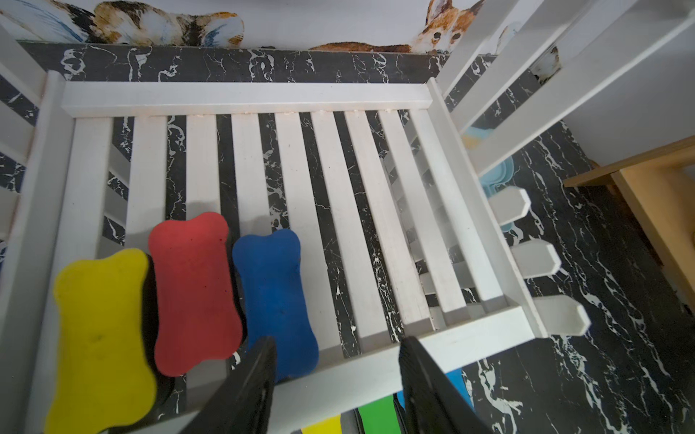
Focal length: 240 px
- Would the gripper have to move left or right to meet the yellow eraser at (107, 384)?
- left
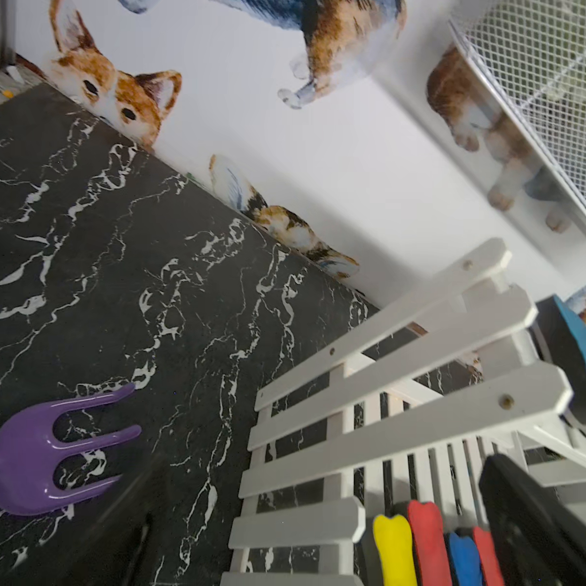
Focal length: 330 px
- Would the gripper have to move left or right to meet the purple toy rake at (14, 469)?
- left
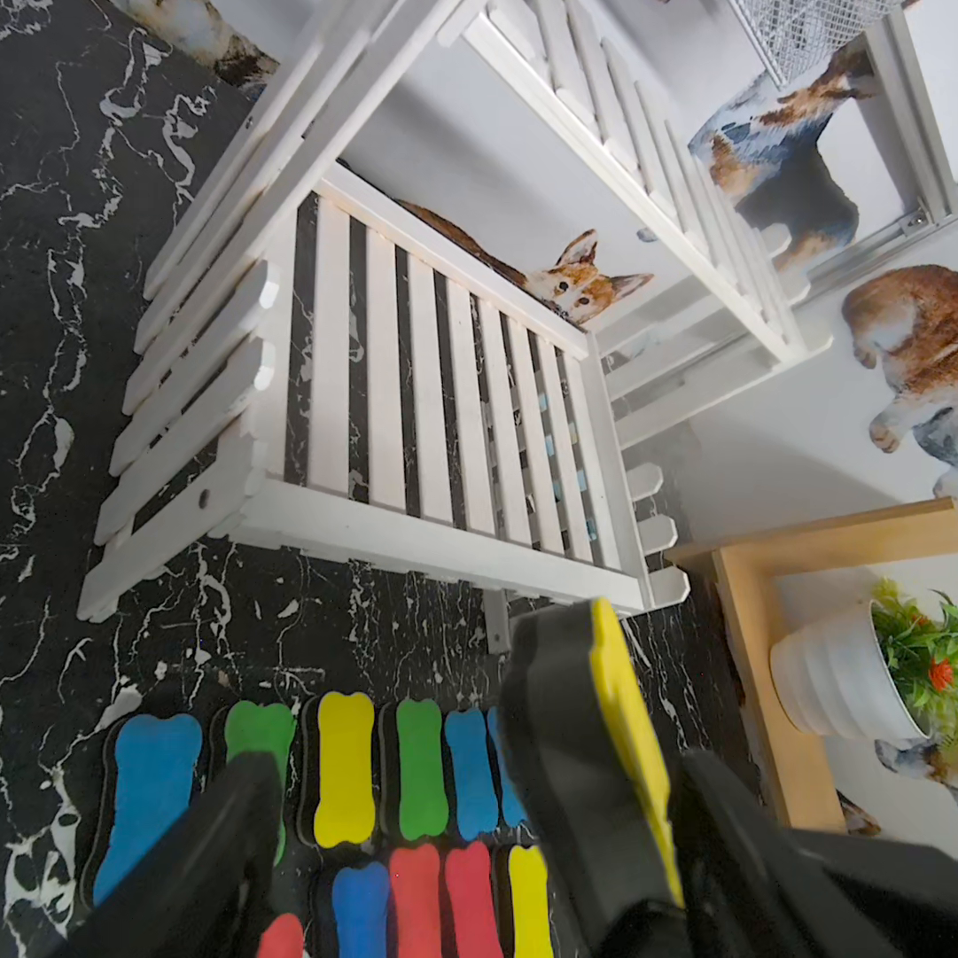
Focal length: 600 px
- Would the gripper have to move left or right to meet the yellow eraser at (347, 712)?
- left
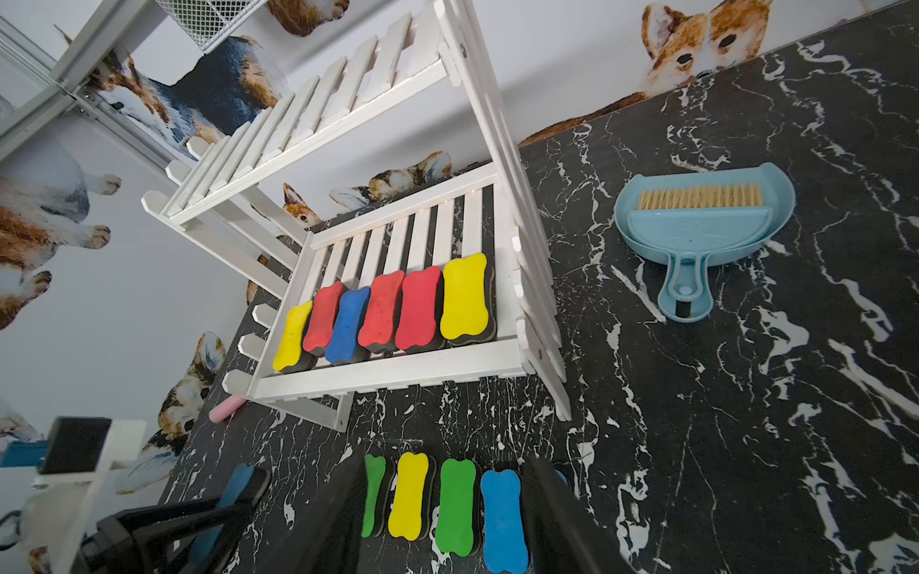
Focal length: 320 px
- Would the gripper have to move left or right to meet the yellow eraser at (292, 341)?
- left
